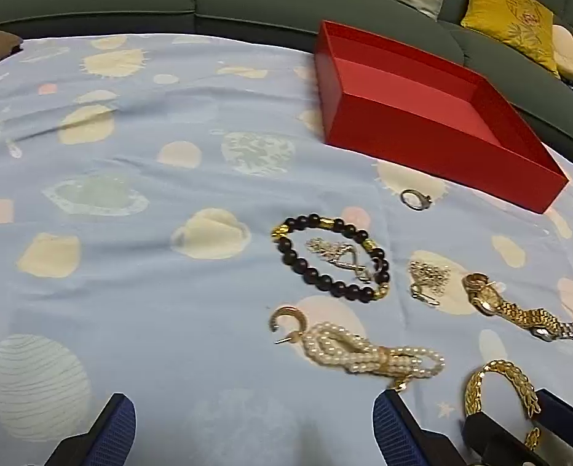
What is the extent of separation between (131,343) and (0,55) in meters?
0.459

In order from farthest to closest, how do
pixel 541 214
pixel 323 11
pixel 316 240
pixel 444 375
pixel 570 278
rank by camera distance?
pixel 323 11, pixel 541 214, pixel 570 278, pixel 316 240, pixel 444 375

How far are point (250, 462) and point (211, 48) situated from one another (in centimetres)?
41.6

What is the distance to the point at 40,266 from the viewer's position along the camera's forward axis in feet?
0.509

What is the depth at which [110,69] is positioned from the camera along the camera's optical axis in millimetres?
333

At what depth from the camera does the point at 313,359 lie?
0.169 m

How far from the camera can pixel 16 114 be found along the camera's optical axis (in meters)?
0.259

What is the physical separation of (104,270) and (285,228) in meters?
0.102

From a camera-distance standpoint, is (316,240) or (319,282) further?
(316,240)

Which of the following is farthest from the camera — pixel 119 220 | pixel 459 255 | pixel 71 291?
pixel 459 255

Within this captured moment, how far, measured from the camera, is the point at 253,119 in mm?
298

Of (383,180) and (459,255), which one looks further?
(383,180)

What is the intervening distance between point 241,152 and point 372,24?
2.658 feet

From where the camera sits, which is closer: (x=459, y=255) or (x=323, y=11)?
(x=459, y=255)

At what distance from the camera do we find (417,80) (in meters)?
0.473

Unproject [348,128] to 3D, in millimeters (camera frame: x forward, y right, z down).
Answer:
(283, 47, -81)

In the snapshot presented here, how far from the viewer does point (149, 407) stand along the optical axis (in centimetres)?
13.7

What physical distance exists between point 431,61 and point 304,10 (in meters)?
0.519

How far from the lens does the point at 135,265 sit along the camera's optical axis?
0.587 ft

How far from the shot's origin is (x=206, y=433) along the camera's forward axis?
135mm

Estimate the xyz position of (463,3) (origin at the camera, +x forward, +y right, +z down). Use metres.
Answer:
(1.152, 0.680, -0.906)

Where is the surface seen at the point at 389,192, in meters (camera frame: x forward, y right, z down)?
(0.272, 0.075, -0.031)

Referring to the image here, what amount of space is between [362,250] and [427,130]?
12.3 cm
